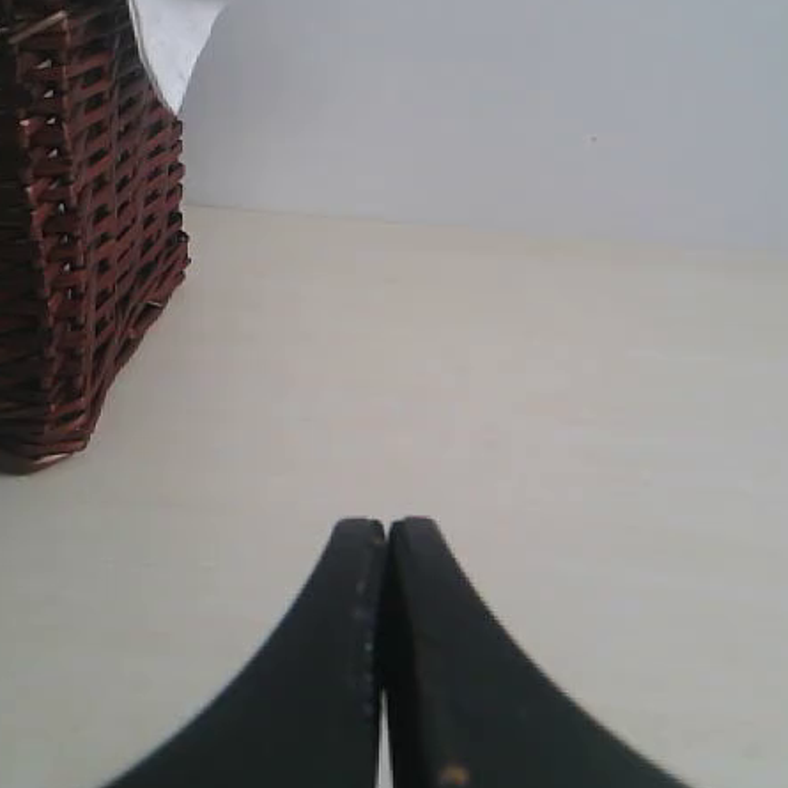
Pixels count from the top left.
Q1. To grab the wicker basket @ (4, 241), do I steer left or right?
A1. Going by the photo, left.

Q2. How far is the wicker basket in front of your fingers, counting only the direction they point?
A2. Still 10.2 inches.

